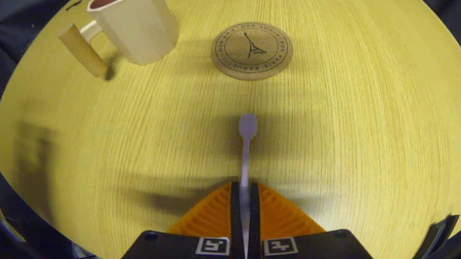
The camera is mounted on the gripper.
Depth estimate for the round cork coaster, please. Tell me briefly.
About 0.222 meters from the camera.
would the round cork coaster be more than 0.2 meters across
Yes or no?
no
Tell me how far it is between the beige cup seen at (128, 11) and the round cork coaster seen at (251, 46). Answer in a sentence.
I'd say 0.142 meters.
